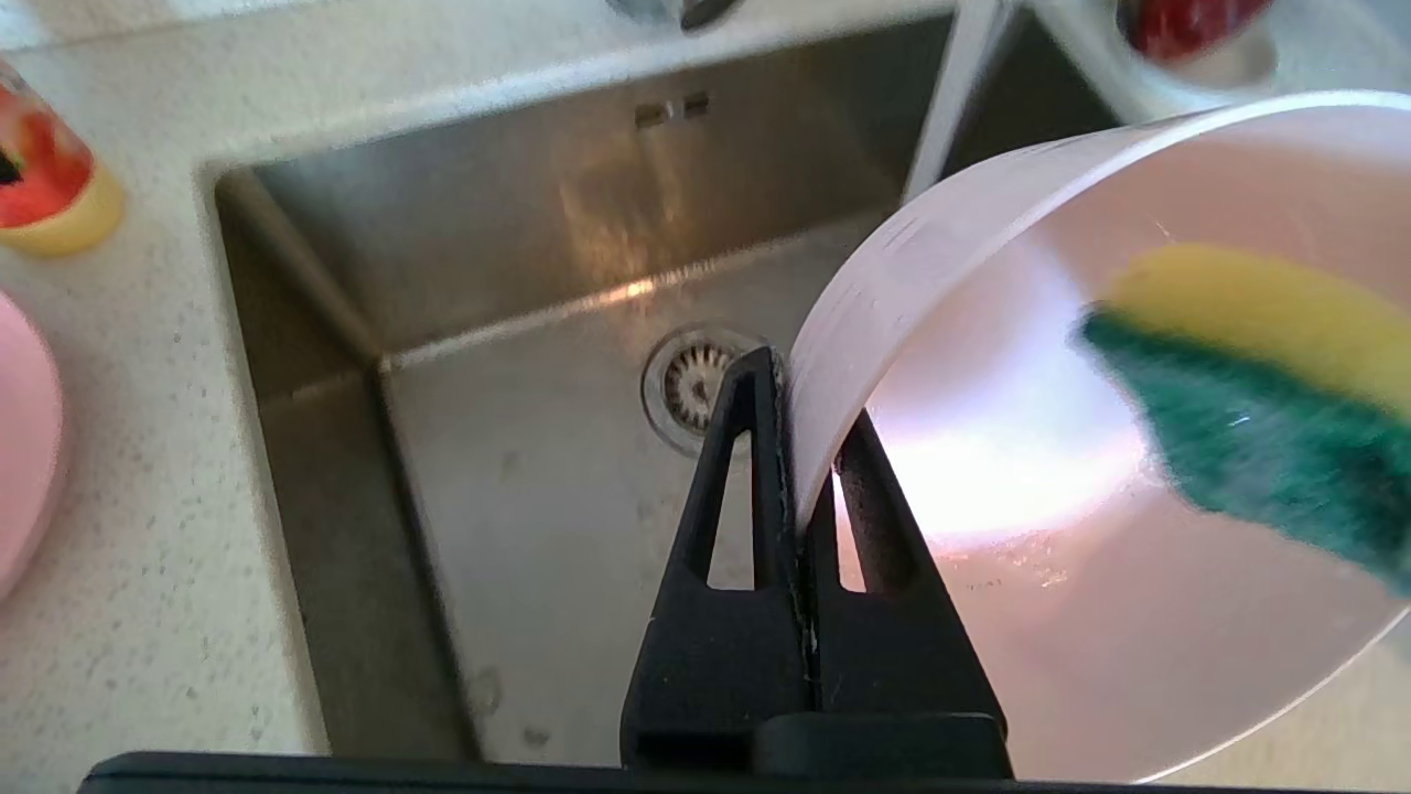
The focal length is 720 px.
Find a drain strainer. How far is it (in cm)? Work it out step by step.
Pixel: (692, 356)
Edge pixels: (657, 432), (722, 328)
Apparent size = √((722 - 657)² + (432 - 328)²) = 123 px
Physical size ≈ 10.3 cm
Depth = focal length · physical size / apparent size = 720 · 10.3 / 123 = 60.3 cm
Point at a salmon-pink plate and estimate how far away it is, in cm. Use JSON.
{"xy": [31, 398], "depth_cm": 26.9}
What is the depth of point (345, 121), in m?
0.356
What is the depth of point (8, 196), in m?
0.280
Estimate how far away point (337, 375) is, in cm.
44.5
